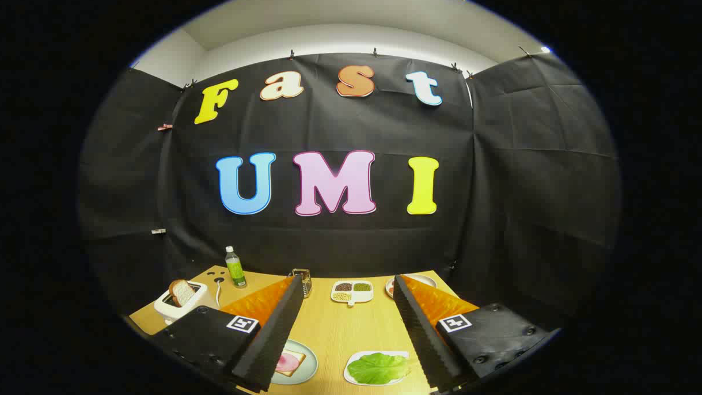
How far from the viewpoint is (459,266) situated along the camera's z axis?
0.902 meters

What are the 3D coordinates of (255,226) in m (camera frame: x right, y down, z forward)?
(-0.461, 0.158, 0.820)

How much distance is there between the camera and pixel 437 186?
858 millimetres

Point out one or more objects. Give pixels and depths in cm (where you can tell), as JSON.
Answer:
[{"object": "white tray", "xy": [349, 376]}, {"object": "toaster", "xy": [177, 306]}, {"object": "bottle", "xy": [235, 267], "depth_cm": 61.5}, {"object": "plate", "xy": [308, 367]}, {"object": "lettuce", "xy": [378, 368]}]

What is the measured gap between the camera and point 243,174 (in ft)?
2.627

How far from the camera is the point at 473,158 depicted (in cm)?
86.4

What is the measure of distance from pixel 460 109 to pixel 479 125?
0.154 meters

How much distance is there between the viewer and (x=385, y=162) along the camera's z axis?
83.1cm

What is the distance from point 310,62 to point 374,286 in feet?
4.311

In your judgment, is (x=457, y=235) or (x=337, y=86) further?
(x=457, y=235)

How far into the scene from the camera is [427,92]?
0.809 metres

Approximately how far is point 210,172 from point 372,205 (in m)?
0.862

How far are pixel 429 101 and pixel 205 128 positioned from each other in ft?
4.070

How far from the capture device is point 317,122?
80.0 cm

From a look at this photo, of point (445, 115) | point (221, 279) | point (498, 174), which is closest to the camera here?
point (221, 279)

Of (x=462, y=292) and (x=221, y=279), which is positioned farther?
(x=462, y=292)

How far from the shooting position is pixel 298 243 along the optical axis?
83.2cm

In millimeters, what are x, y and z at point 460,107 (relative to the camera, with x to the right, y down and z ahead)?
(627, -599, 832)
